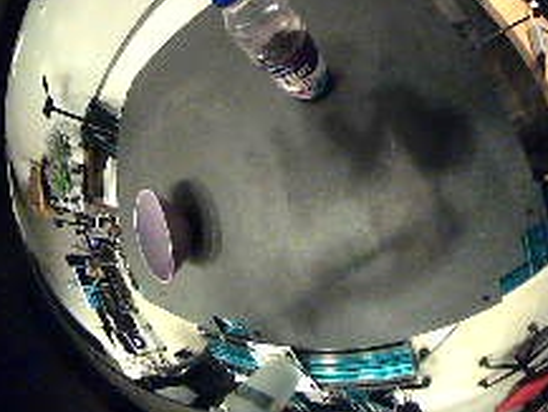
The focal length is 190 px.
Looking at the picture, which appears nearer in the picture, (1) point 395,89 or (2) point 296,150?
(1) point 395,89

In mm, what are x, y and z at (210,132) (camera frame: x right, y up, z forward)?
(-129, 129, 364)

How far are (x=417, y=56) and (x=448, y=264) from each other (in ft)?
0.932

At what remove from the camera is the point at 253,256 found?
323mm

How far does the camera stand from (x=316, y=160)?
250mm

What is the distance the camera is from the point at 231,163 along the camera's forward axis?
33.5 centimetres

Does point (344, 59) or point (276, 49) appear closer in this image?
point (276, 49)

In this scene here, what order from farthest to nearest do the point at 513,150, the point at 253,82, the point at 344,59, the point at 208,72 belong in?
the point at 208,72 → the point at 253,82 → the point at 344,59 → the point at 513,150

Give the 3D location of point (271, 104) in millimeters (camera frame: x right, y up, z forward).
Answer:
(-12, 156, 284)

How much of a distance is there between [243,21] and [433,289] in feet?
1.129

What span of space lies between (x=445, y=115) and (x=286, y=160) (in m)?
0.227

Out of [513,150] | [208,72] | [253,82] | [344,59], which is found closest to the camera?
[513,150]

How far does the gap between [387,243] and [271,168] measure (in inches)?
7.44

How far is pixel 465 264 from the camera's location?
0.543 feet

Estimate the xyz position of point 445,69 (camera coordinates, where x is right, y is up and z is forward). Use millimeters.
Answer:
(217, 161, 134)

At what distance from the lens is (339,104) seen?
22.3 cm

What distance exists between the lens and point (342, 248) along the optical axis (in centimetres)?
24.6

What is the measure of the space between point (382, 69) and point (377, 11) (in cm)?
12.6

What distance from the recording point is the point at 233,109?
0.330m

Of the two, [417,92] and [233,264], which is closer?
[417,92]

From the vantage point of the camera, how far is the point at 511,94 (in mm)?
271

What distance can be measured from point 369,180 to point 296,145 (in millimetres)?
114

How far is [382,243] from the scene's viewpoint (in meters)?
0.218
